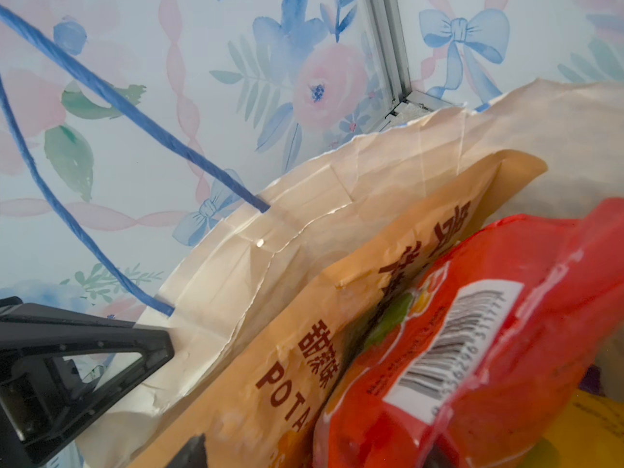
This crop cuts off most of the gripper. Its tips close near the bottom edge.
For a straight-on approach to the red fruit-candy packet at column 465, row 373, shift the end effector 1.6in right and 1.0in up.
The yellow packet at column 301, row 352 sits 2.0in from the gripper's fingertips.
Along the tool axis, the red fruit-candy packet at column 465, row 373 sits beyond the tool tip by 0.2in.
